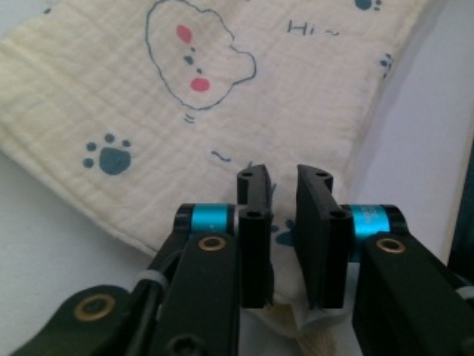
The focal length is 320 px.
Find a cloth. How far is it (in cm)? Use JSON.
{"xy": [134, 95], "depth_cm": 12.5}
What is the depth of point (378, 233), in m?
0.076
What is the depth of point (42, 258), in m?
0.100
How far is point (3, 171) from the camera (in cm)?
10.4
